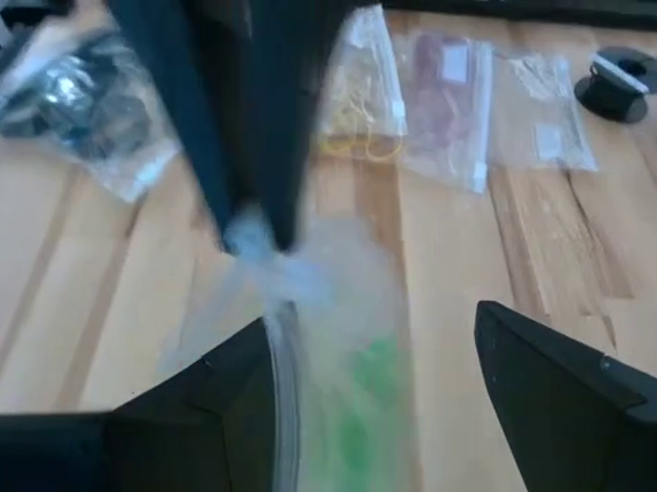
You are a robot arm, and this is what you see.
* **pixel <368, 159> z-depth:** 34.0 centimetres
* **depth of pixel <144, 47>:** 8.5 centimetres
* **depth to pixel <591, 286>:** 29.1 centimetres
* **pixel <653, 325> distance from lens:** 27.6 centimetres
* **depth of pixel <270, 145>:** 9.1 centimetres
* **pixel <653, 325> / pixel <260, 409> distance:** 30.1 centimetres
